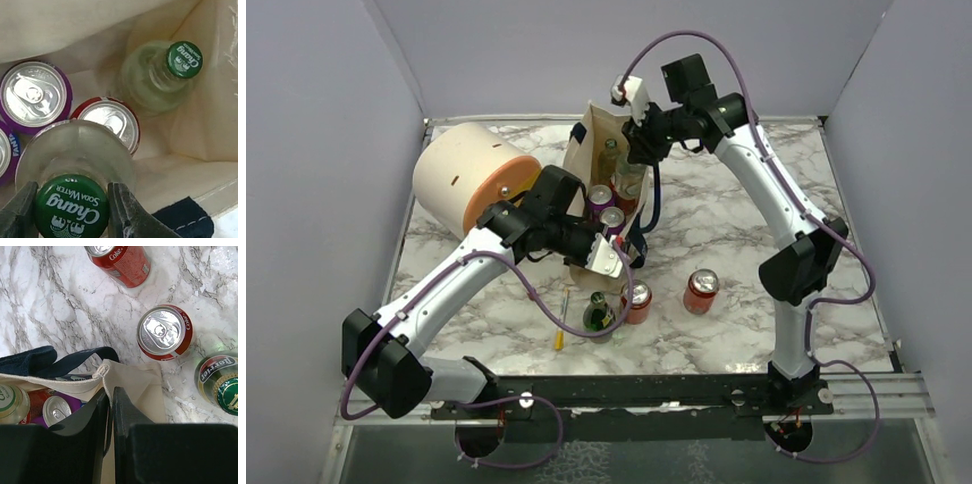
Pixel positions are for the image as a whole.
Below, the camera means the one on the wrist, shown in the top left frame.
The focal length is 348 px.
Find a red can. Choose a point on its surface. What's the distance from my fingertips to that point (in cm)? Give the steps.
Where the fingertips would meet: at (75, 187), depth ≈ 14.9 cm
Red can: at (112, 118), depth ≈ 28.9 cm
Forward = object depth − fingertip depth = 28.9 − 14.9 = 14.0 cm
Right of the fingertips ≈ 2.4 cm
Down from the fingertips ≈ -4.0 cm
Distance = √(forward² + right² + down²) = √(14.0² + 2.4² + (-4.0)²) = 14.8 cm
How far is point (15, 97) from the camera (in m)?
0.28
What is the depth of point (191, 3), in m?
0.24
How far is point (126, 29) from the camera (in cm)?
29.0
